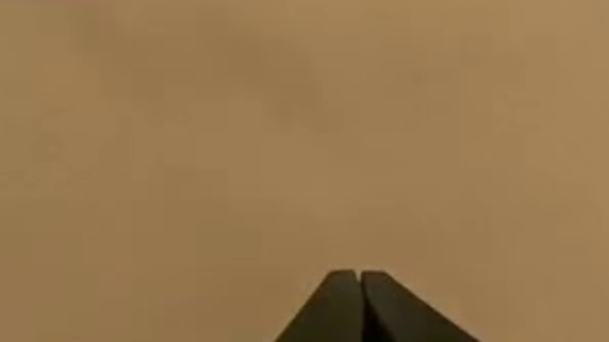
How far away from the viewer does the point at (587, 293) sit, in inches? 6 in.
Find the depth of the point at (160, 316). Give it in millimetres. 144 mm.
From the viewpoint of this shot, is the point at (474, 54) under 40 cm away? Yes.
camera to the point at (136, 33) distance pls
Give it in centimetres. 15 cm.
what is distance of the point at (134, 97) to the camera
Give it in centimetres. 15 cm.
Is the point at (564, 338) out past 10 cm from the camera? Yes.
